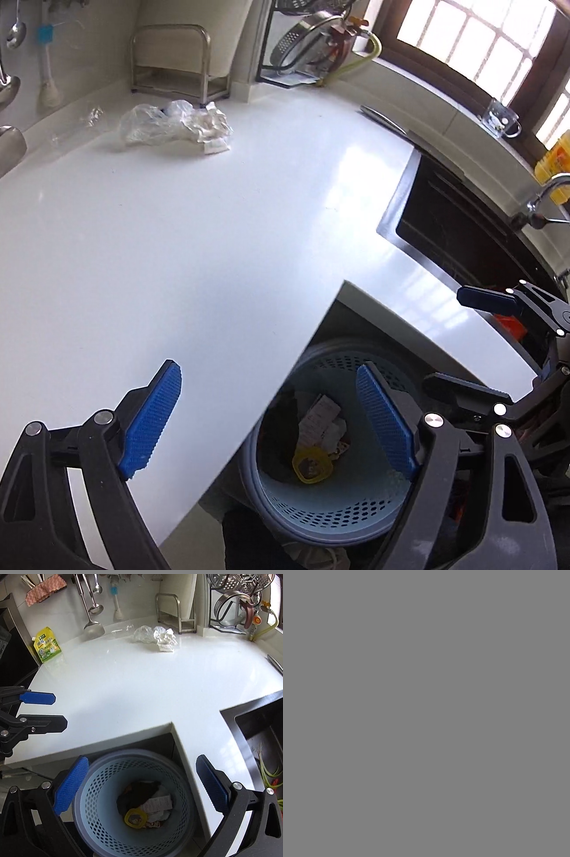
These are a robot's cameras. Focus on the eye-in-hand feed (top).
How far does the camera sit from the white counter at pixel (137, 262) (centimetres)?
Maybe 22.9 centimetres.
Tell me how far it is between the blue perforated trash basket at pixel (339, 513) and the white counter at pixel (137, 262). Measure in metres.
Looks like 0.408 metres.
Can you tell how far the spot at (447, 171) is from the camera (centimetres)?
I'd say 52.1 centimetres.
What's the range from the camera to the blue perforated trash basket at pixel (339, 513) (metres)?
I'd estimate 0.269 metres.
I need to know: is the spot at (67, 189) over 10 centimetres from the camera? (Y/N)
Y
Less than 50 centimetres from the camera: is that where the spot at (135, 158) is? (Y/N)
Y
